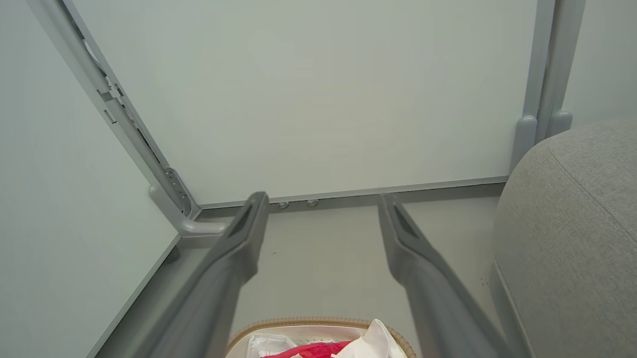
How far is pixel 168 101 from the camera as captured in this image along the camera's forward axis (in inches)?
25.97

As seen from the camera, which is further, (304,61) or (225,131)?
(225,131)

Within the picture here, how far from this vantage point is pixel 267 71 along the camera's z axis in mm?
585

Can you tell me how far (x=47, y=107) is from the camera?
0.479 metres

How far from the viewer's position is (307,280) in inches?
24.55

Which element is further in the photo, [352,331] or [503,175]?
[503,175]

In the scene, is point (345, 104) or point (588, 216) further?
point (345, 104)

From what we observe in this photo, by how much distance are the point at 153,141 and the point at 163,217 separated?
0.688ft

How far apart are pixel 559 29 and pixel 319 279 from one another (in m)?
0.667

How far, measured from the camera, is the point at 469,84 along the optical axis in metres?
0.541

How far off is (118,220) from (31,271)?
0.578 feet

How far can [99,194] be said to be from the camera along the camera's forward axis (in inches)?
22.08

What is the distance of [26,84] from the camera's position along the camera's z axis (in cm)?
44.9

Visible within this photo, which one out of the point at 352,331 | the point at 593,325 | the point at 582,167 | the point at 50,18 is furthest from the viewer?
the point at 50,18

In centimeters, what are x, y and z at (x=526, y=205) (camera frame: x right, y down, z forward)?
(25.8, 3.2, 33.7)

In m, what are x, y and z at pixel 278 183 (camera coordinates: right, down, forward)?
(-0.111, 0.014, 0.759)

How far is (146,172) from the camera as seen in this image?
675mm

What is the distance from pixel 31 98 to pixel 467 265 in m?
0.887

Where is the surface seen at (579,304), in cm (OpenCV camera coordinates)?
(23.6, 11.3, 24.0)

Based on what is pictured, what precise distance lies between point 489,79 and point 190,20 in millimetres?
611

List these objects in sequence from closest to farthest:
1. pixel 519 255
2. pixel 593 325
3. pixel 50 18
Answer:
pixel 593 325, pixel 519 255, pixel 50 18

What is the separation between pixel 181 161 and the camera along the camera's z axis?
2.511 feet

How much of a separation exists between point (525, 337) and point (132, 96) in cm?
90.4
